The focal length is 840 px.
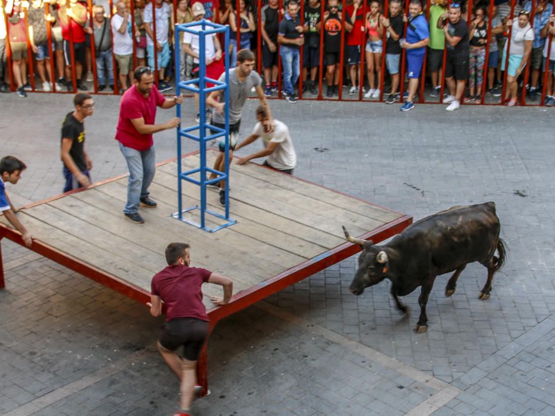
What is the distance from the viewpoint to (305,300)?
9.07 meters

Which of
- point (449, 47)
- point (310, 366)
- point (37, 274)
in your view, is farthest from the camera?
point (449, 47)

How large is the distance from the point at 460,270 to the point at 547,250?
1.73 m

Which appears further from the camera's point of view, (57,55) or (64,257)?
(57,55)

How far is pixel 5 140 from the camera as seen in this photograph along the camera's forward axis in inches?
532

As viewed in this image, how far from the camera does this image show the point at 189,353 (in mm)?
6935

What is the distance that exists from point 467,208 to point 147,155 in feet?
11.2

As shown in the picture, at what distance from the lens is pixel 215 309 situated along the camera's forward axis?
724 centimetres

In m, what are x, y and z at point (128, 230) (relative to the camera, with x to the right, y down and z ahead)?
(-1.57, 0.24, 8.84)

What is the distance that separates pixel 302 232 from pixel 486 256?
192cm

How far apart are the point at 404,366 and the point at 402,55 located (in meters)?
8.60

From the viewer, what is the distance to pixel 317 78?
16.7 meters

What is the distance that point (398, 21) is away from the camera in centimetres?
1497

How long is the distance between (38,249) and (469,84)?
972cm

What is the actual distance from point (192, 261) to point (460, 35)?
835 centimetres

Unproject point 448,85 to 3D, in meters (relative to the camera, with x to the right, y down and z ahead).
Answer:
(3.11, -2.23, 15.36)

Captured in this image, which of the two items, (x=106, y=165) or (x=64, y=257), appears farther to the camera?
(x=106, y=165)

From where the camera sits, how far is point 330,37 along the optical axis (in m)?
15.3

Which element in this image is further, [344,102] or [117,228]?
[344,102]

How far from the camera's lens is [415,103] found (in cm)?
1556

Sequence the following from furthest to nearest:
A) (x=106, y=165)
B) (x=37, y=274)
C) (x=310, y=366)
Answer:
(x=106, y=165) → (x=37, y=274) → (x=310, y=366)

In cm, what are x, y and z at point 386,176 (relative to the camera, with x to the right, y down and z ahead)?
(159, -46, 1225)

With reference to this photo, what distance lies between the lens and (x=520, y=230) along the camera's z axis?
416 inches
